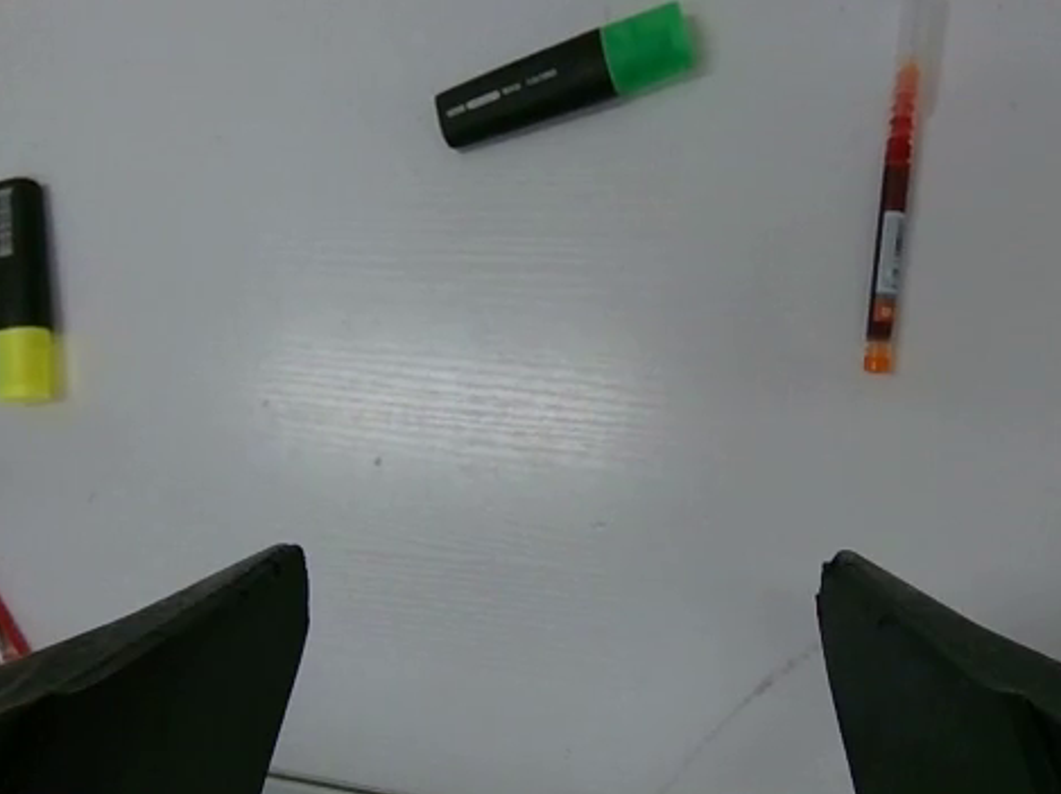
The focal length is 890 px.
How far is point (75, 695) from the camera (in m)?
0.085
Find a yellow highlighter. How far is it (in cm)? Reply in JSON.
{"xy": [23, 331], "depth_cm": 40.3}
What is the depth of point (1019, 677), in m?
0.090
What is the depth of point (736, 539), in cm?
33.8
